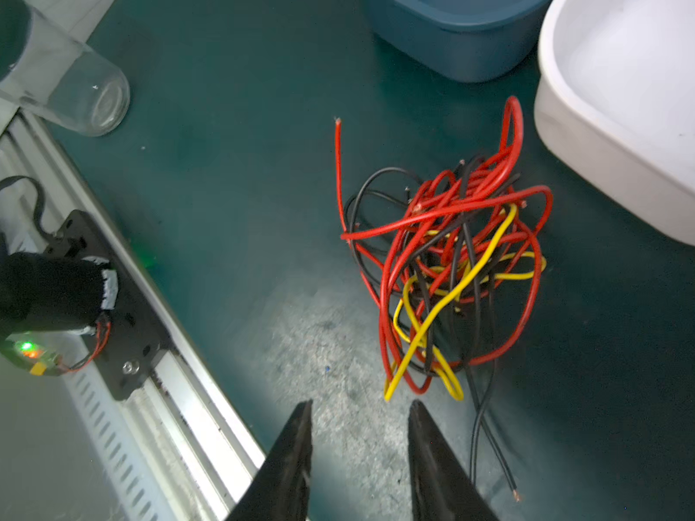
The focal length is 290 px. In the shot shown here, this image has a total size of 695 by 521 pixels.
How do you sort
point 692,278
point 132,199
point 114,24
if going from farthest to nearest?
1. point 114,24
2. point 132,199
3. point 692,278

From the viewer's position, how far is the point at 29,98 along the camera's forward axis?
286mm

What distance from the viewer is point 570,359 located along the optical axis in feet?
0.56

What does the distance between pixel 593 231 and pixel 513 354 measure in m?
0.09

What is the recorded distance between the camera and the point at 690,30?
16.9 cm

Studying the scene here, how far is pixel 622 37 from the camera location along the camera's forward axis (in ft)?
0.59

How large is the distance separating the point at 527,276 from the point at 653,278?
0.07m

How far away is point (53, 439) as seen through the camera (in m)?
0.30

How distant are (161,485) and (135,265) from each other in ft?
0.60

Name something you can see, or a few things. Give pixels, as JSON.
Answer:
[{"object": "cables", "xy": [448, 235]}]

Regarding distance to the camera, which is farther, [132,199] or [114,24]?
[114,24]

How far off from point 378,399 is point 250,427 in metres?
0.11

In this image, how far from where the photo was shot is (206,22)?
0.32 metres

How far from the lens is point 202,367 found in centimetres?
26.0

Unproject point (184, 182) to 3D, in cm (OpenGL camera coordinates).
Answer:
(-16.2, 7.4, -29.8)

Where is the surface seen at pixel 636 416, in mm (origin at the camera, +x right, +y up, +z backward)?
(160, -81, -157)

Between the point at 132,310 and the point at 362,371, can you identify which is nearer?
the point at 362,371

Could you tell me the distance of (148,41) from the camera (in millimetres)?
352
